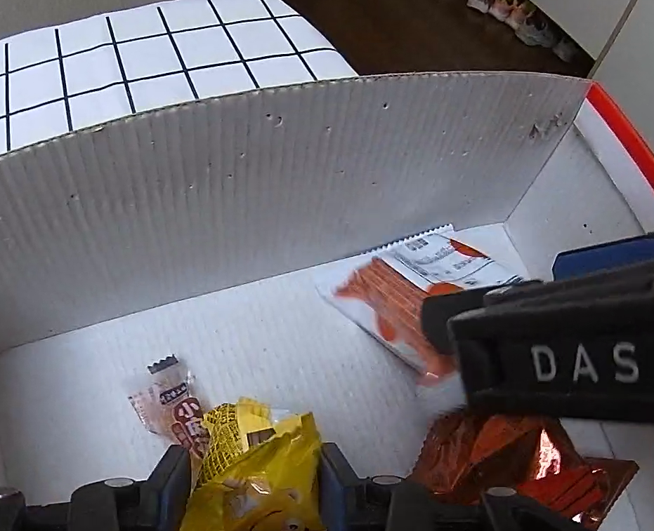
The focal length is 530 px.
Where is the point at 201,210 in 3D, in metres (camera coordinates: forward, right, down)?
(0.185, -0.045, -0.020)

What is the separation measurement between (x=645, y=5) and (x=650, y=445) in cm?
172.5

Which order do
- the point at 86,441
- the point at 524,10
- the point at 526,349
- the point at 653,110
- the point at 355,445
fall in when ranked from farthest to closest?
the point at 524,10 → the point at 653,110 → the point at 355,445 → the point at 86,441 → the point at 526,349

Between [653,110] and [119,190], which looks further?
[653,110]

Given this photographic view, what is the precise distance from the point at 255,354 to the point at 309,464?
98mm

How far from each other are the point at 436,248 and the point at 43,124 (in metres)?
0.233

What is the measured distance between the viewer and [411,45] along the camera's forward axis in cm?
171.4

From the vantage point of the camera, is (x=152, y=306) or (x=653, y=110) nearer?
(x=152, y=306)

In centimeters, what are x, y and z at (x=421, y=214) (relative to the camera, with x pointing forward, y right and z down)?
(24.9, 4.5, -2.5)

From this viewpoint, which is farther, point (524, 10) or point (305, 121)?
point (524, 10)

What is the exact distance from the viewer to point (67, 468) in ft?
0.592

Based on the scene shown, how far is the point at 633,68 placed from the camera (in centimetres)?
147.4

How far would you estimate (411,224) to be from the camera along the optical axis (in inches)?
10.00

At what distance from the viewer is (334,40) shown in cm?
164.6

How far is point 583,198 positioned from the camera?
22.8cm

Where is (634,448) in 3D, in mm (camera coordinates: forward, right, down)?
(212, 152, 81)

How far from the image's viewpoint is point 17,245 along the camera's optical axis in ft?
0.503

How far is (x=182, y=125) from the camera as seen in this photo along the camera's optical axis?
15.0 cm

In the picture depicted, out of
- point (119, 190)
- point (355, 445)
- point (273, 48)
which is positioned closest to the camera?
point (119, 190)

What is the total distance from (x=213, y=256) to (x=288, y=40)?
0.211 metres

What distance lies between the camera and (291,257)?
0.776 feet

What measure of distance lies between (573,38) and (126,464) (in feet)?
6.630

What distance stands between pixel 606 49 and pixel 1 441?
1.969m
